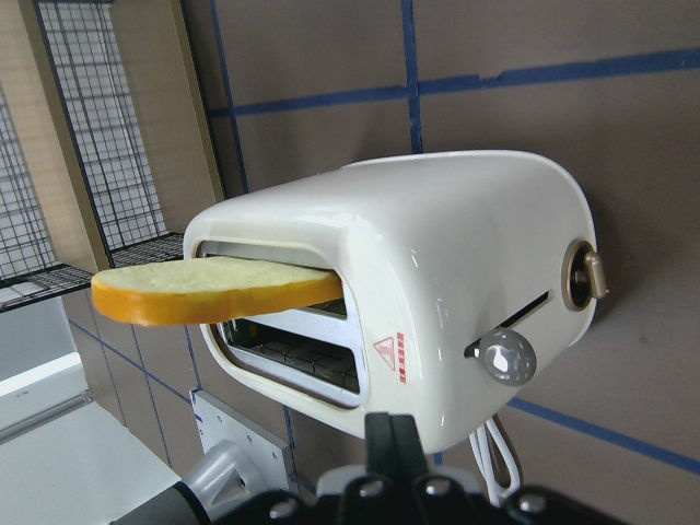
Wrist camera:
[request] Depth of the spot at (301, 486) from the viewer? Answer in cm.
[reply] The spot at (301, 486) sits about 69.1 cm away.
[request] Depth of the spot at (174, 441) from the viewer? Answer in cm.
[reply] The spot at (174, 441) sits about 104.0 cm away.
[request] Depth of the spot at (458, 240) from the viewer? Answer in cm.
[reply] The spot at (458, 240) sits about 22.3 cm away.
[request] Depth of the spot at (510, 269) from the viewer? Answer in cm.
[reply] The spot at (510, 269) sits about 24.0 cm away.
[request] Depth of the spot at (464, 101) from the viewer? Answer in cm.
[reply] The spot at (464, 101) sits about 34.3 cm away.
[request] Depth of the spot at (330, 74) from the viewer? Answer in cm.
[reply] The spot at (330, 74) sits about 42.2 cm away.
